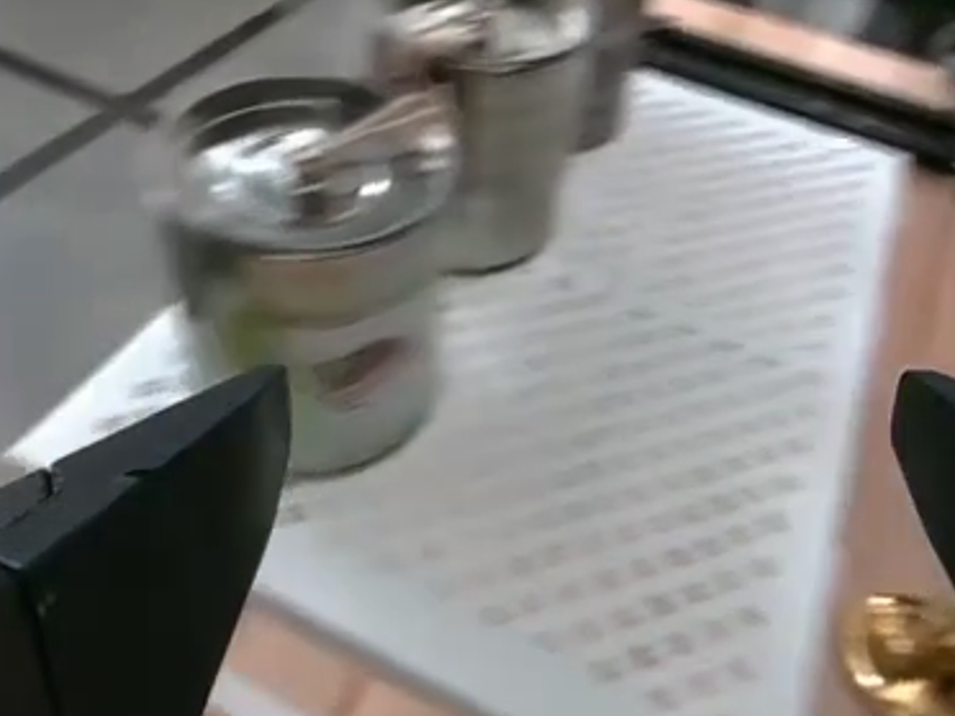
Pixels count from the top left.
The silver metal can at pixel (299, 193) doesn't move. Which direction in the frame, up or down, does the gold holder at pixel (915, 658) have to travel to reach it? up
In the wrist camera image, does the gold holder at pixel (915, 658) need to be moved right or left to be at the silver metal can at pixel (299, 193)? left
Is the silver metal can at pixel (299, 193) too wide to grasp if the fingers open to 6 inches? No
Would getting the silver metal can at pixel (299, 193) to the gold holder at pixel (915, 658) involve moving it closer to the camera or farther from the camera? farther
